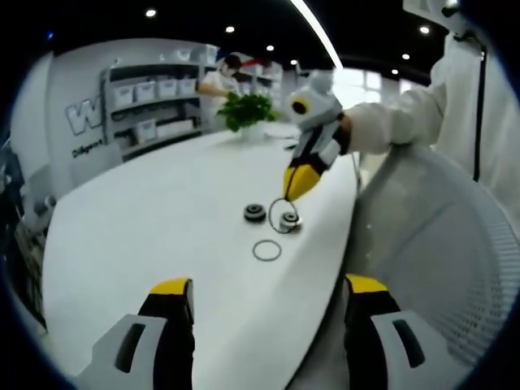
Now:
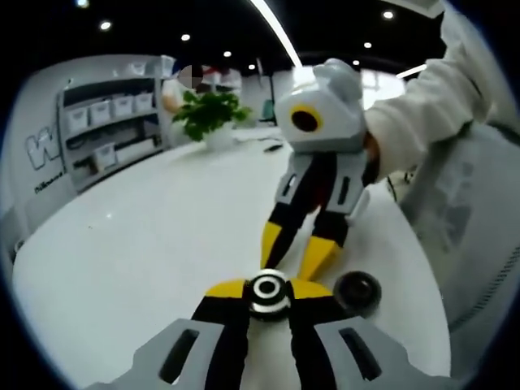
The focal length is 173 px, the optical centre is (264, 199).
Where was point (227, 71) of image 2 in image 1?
[269, 64]
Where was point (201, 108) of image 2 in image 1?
[240, 107]
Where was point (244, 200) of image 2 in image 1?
[259, 178]
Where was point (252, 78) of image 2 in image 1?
[292, 73]
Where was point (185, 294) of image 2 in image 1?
[218, 211]
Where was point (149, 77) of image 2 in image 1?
[194, 64]
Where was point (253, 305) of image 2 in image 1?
[246, 212]
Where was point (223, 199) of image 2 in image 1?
[247, 176]
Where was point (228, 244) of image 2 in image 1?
[244, 196]
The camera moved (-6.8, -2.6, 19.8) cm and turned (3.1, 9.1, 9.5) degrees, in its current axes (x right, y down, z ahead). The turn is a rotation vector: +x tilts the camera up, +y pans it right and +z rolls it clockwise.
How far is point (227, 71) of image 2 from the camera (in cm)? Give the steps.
In image 1: (269, 64)
Lens distortion: too large to triangulate
Estimated depth ≈ 352.1 cm
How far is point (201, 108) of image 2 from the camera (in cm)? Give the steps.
In image 1: (240, 107)
Lens distortion: too large to triangulate
Estimated depth ≈ 62.1 cm
